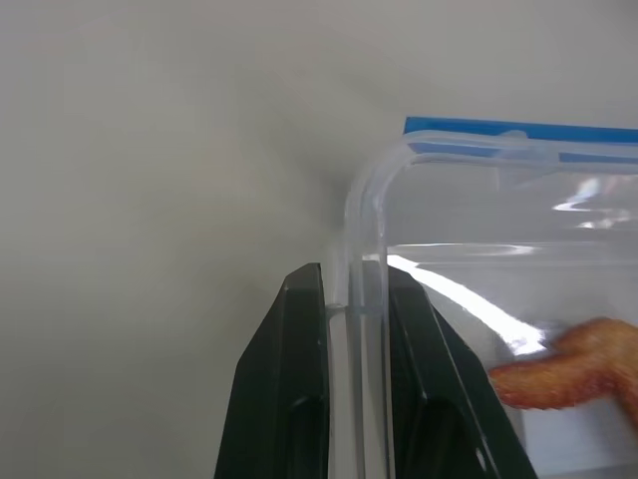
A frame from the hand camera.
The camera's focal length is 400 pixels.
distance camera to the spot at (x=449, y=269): 0.132 m
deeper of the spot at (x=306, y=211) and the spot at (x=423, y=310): the spot at (x=306, y=211)
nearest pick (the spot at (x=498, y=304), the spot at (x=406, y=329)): the spot at (x=406, y=329)
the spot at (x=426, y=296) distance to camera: 0.078 m
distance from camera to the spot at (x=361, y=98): 0.146 m
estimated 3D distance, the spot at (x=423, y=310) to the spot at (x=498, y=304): 0.075 m
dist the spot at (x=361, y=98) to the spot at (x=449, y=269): 0.070 m
